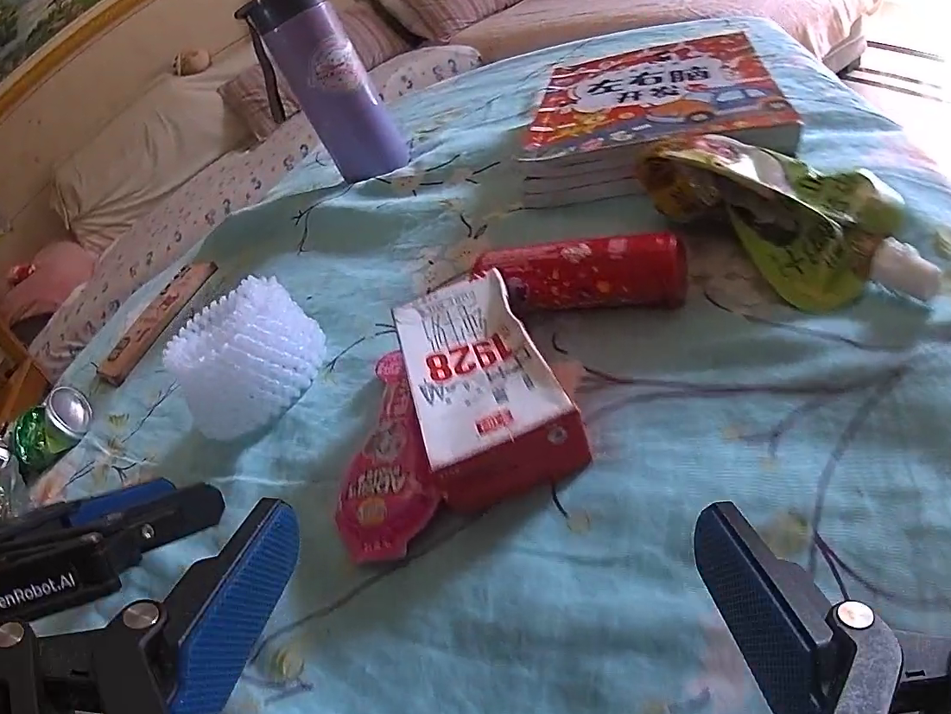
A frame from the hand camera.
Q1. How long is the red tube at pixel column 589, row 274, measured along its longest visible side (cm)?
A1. 7.6 centimeters

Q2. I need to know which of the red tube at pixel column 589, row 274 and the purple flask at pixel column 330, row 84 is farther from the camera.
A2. The purple flask

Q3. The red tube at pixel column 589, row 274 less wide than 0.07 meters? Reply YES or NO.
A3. YES

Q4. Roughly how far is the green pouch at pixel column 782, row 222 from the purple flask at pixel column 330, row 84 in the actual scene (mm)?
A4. 349 millimeters

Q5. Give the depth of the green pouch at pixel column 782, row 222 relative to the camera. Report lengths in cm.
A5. 19.0 centimeters

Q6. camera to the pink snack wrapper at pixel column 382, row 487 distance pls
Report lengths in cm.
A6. 17.9 centimeters

